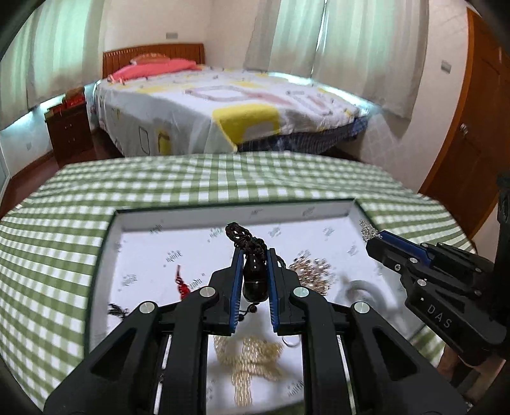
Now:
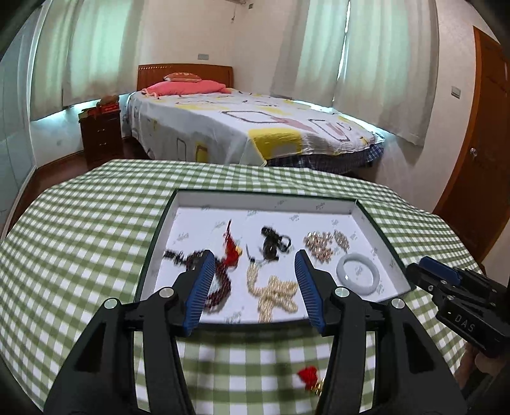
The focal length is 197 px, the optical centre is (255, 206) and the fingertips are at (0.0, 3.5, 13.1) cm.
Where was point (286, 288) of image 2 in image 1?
[266, 353]
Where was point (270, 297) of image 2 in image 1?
[246, 370]
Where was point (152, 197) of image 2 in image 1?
[95, 219]
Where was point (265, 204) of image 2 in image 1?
[235, 217]
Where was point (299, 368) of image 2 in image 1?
out of view
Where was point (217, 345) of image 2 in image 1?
out of view
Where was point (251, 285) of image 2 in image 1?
[220, 352]
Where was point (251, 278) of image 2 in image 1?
[220, 343]
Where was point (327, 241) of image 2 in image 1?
[321, 271]
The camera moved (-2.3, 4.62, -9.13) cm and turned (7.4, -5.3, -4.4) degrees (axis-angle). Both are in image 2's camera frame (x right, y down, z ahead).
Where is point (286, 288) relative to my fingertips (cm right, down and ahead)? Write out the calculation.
Same point in image 1: (266, 353)
Lens distortion: too large to triangulate
Depth by eye ≈ 20.2 cm
Right of the camera ≈ 3.4 cm
Down from the camera ≈ 9.1 cm
From the fingertips = (right, down, depth) − fingertips = (3.4, 9.1, 20.2) − (0.0, 3.5, 13.1) = (3.4, 5.6, 7.1) cm
Would the fingertips close on that exact spot? no
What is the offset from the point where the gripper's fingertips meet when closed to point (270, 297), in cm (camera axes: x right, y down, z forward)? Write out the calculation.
Same point in image 1: (246, 370)
Lens distortion: too large to triangulate
Depth by eye ≈ 18.9 cm
Right of the camera ≈ 1.5 cm
Down from the camera ≈ 9.5 cm
From the fingertips = (right, down, depth) − fingertips = (1.5, 9.5, 18.9) − (0.0, 3.5, 13.1) = (1.5, 6.0, 5.8) cm
Would the fingertips close on that exact spot? no
